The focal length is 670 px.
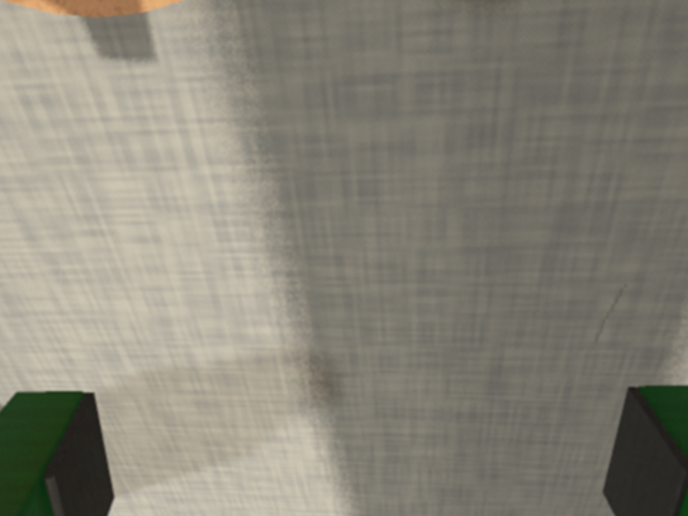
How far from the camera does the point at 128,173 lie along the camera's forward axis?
15.6 centimetres

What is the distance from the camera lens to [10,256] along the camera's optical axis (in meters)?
0.176

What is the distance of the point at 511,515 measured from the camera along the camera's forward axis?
244mm

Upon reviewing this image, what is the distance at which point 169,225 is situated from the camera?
0.165 m

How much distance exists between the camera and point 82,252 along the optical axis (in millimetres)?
173

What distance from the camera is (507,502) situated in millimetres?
239

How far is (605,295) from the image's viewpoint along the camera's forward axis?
17.0 cm

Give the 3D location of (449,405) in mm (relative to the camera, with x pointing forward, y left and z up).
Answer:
(204, -32, -45)

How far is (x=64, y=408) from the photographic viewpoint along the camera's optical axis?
0.086 meters

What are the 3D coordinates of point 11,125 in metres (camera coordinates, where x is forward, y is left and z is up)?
(0.149, 0.074, 0.030)

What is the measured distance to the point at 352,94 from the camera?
5.46 inches

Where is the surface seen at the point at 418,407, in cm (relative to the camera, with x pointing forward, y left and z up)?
(20.6, -2.3, -4.6)

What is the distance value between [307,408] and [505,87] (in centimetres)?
11.9
